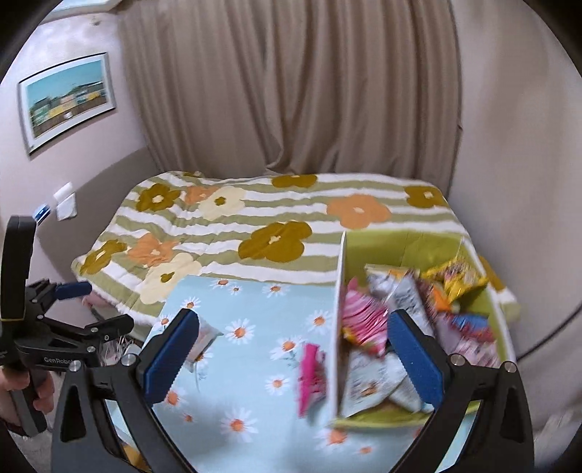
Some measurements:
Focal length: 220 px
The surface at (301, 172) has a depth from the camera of 140.1 cm.
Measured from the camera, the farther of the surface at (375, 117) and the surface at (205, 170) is the surface at (205, 170).
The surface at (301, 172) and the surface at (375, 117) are 60.1 cm apart.
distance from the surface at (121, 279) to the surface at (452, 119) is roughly 185.2 cm
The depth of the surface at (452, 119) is 87.1 cm.
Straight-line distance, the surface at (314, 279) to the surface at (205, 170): 138.2 cm.
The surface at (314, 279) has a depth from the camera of 71.7 cm.
